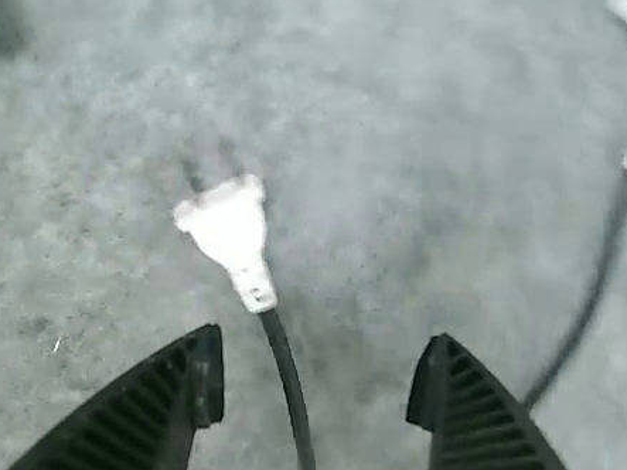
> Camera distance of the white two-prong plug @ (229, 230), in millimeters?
181 mm
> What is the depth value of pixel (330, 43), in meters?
0.173 m
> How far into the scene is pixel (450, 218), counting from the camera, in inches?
8.0 in
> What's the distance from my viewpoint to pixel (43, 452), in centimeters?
8.6 cm
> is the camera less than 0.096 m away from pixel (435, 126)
no
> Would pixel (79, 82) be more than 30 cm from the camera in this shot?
no
